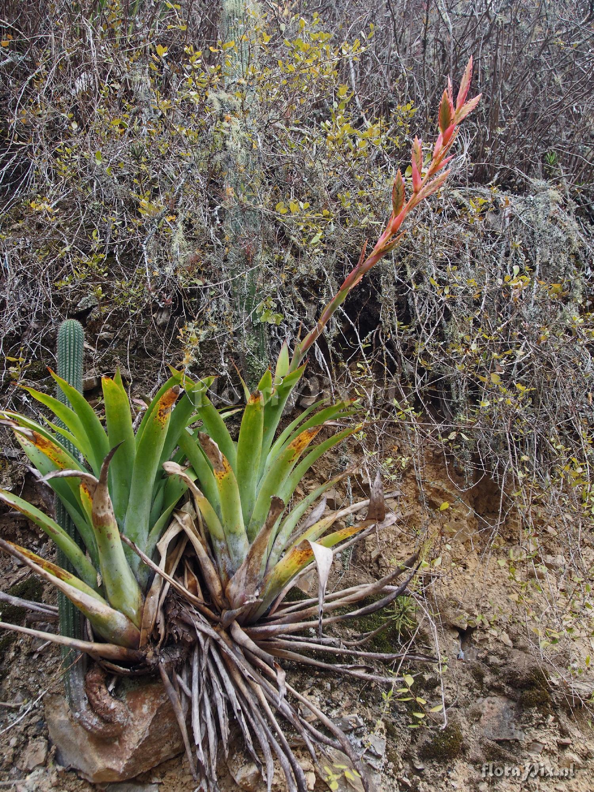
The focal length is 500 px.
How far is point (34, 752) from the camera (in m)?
1.414
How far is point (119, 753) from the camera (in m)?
1.358
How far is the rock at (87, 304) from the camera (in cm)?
222.3
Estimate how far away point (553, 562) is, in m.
2.186
